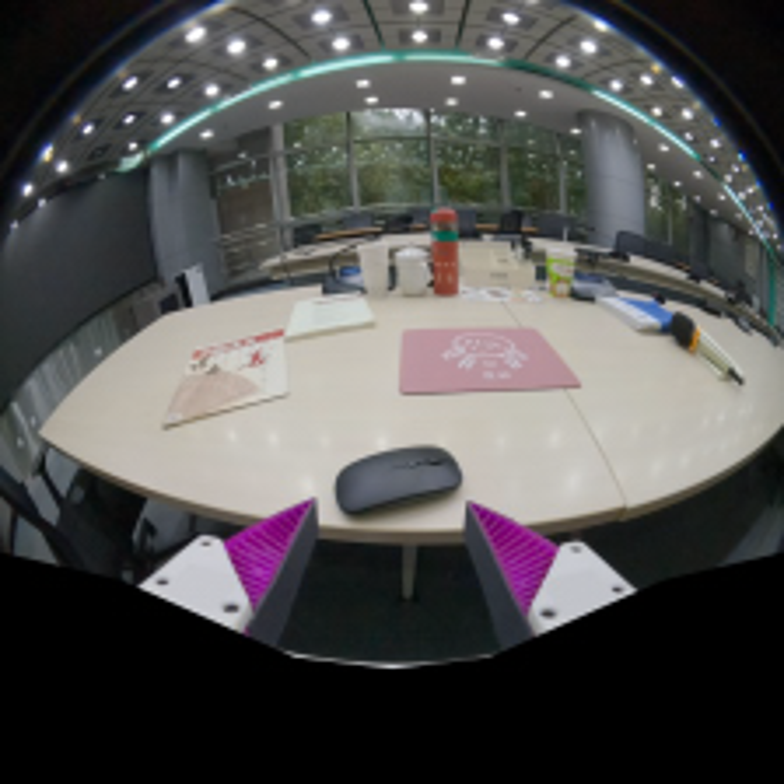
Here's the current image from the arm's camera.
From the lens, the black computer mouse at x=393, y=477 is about 25 centimeters away.
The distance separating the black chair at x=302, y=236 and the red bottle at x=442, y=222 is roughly 438 centimeters.
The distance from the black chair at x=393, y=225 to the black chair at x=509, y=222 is 123 centimeters.
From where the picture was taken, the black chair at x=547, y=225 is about 285 centimeters away.
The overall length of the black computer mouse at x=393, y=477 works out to 10 centimeters.
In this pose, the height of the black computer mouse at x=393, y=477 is 2 centimeters.
